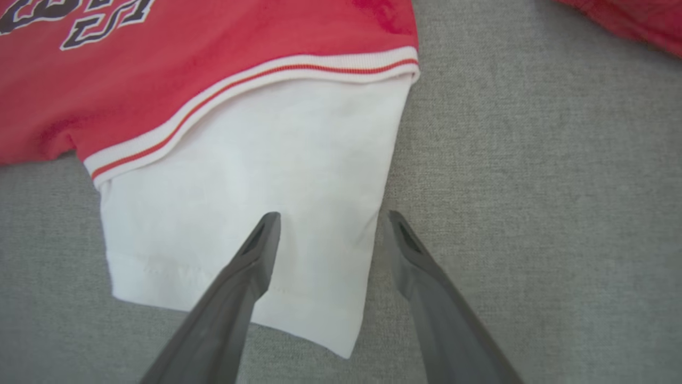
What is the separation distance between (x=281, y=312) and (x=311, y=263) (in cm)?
2.6

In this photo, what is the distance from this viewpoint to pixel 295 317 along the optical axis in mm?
112

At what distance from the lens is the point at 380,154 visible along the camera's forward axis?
0.106 meters

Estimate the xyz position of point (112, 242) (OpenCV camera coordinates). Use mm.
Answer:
(-103, 24, 115)

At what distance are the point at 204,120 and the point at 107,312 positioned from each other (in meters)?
0.107

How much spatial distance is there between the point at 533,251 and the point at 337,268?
8.0 cm

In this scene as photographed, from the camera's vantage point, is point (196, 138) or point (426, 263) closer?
point (426, 263)

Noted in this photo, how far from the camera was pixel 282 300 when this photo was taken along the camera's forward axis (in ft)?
0.368

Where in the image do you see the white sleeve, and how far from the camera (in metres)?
(256,176), 0.112 metres

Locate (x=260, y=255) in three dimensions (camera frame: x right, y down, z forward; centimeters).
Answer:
(-2.5, 2.1, 8.3)

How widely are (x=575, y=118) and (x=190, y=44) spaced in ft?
0.593

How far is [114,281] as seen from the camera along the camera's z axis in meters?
0.116

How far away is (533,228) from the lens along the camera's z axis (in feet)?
0.345

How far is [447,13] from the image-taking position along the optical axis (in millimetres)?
126

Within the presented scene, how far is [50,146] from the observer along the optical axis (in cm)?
12.8

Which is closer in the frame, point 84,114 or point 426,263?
point 426,263

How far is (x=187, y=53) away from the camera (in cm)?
12.3

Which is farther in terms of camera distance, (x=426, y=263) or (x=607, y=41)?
(x=607, y=41)
